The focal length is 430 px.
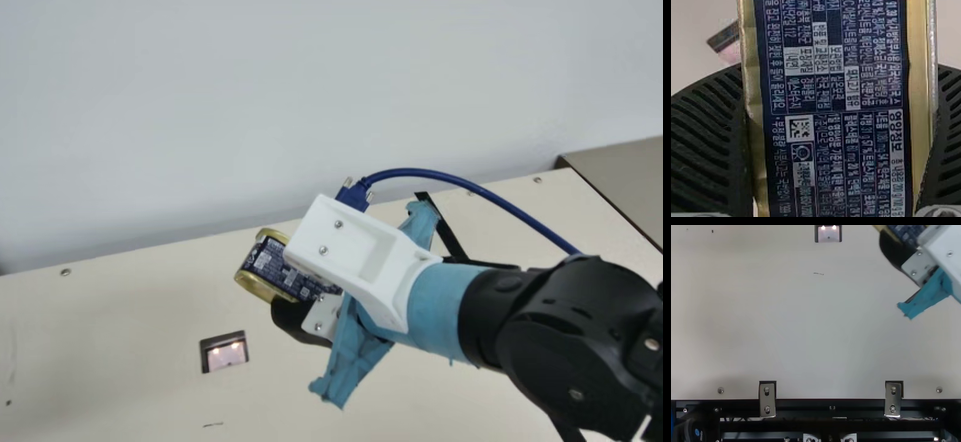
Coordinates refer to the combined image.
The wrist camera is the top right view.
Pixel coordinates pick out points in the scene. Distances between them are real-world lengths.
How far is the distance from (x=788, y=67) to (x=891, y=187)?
38 millimetres

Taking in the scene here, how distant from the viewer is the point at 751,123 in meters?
0.104

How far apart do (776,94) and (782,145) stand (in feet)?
0.040

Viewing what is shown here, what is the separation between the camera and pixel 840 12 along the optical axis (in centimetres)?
9.7

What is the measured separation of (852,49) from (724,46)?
289 mm

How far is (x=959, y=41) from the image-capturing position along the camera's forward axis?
43.5cm

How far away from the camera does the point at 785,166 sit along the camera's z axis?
10.6cm

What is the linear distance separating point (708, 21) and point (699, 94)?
0.924 feet

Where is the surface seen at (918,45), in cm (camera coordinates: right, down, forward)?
(2.4, -1.5, 9.8)

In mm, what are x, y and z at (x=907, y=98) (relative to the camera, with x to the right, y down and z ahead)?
(22, -2, 101)

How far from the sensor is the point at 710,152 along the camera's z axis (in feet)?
0.299

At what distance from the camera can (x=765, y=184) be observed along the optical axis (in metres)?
0.107

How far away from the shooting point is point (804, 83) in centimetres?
10.1

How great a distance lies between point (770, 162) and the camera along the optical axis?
0.105 metres
